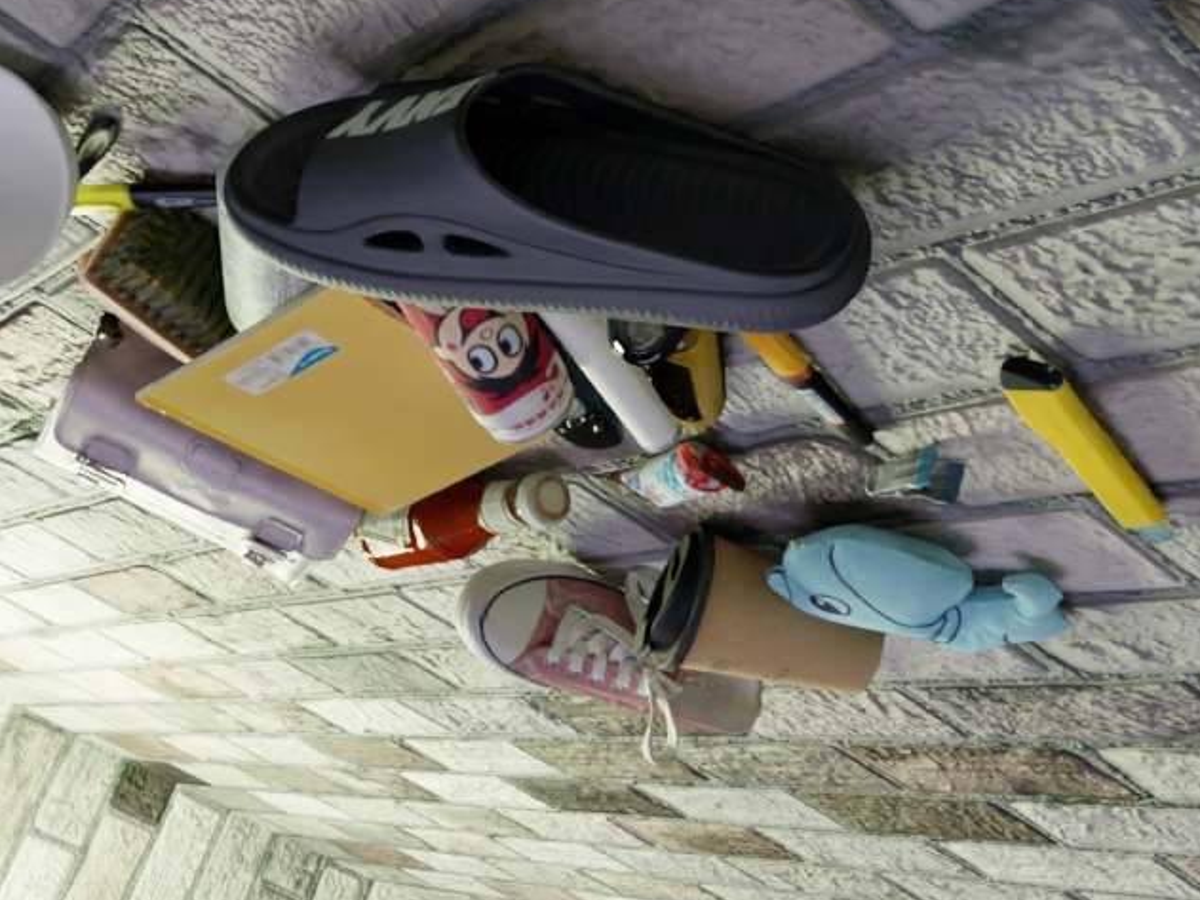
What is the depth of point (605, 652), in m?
1.160
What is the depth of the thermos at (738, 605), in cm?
107.5
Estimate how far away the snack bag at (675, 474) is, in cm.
100.2
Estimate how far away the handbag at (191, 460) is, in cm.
110.9
